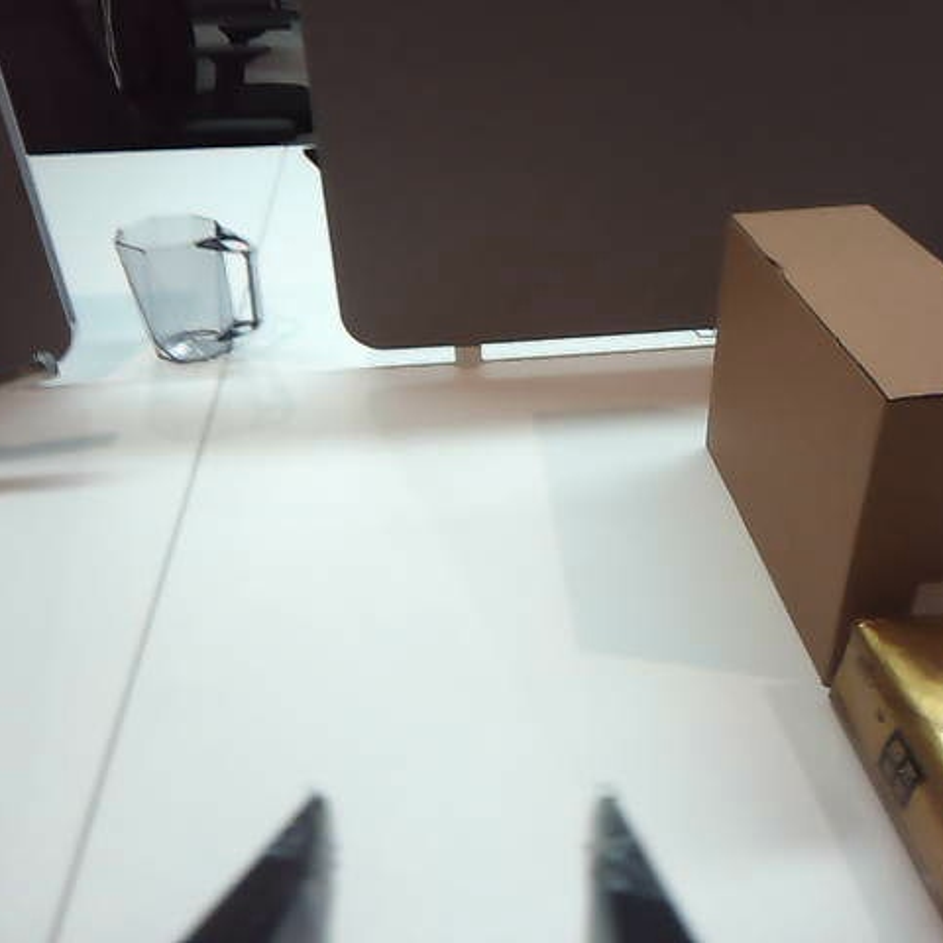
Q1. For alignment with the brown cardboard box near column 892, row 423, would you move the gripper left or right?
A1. right

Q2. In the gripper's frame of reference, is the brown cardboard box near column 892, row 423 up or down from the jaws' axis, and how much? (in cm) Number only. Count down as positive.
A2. 8.3

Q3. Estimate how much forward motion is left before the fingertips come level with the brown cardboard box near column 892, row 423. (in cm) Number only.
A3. 27.4

